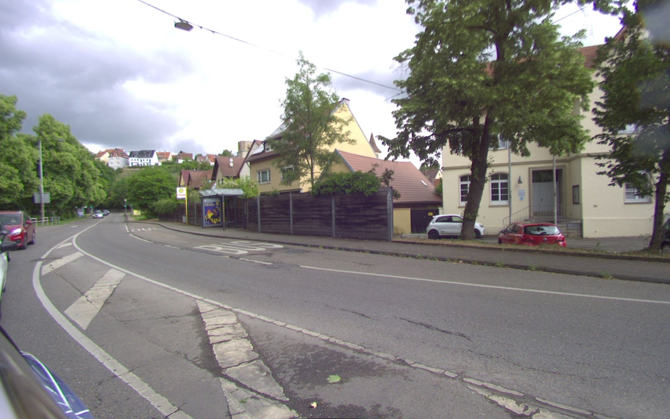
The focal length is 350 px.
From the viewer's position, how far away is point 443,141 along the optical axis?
48.1ft

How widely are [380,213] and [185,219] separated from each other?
78.7 ft

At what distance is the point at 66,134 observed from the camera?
58.3 metres

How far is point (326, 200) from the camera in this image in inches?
621

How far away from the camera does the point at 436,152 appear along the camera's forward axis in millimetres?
16353

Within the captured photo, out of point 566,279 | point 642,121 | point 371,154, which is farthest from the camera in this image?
point 371,154

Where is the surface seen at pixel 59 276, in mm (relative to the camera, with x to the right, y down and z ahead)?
(-6554, 1614, 8449)

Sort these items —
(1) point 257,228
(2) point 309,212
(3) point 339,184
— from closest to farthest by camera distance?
(3) point 339,184 < (2) point 309,212 < (1) point 257,228

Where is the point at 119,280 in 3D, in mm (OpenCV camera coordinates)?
(-4847, 1619, 8011)

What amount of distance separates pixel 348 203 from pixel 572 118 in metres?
8.78

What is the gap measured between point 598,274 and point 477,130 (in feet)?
27.8

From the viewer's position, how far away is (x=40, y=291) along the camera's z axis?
6817 mm

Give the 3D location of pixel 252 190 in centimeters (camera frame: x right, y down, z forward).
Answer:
(-552, -121, 2492)

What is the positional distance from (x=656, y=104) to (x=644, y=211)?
14441 millimetres

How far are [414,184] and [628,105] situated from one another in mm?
26570

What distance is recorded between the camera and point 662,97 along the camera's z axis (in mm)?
7711

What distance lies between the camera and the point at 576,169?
20.7 m

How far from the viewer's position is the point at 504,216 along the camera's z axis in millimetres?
23436

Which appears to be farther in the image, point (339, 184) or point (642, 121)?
point (339, 184)

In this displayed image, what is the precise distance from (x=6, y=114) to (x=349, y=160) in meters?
34.6

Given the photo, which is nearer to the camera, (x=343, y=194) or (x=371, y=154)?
(x=343, y=194)

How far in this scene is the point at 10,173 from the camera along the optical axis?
33450 mm

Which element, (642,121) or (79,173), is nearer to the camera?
(642,121)
